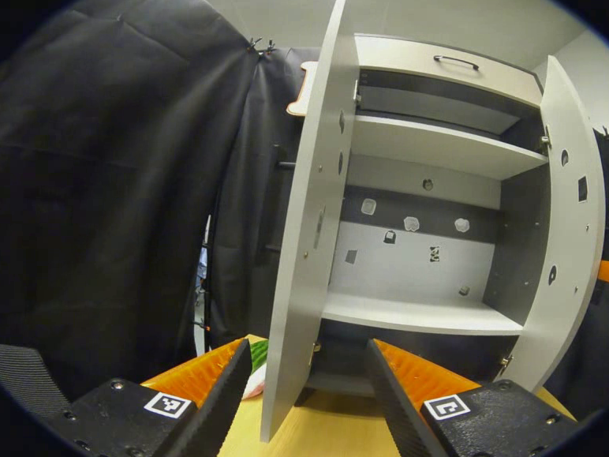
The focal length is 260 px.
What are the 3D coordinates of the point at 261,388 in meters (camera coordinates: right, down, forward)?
(-0.108, 0.440, 0.492)

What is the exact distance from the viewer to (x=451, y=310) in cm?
51.4

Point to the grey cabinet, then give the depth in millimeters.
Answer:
(431, 316), 465 millimeters

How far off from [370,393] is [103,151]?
0.824 m

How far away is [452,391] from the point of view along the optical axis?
72mm

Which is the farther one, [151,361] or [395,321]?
[151,361]

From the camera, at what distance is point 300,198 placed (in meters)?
0.209

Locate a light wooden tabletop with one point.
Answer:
(321, 451)

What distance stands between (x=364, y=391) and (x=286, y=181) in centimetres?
72.7

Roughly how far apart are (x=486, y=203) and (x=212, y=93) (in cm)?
93.3

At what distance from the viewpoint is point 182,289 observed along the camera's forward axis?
687 millimetres

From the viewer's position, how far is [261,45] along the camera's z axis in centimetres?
88.4

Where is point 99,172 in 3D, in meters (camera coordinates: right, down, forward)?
(-0.449, -0.142, 0.405)

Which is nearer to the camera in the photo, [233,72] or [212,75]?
[212,75]

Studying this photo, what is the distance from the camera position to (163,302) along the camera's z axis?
61.3 cm

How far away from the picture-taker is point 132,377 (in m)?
0.457

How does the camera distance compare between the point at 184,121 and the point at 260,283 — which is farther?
the point at 260,283

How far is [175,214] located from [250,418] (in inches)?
24.66

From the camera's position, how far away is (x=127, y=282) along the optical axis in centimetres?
48.4
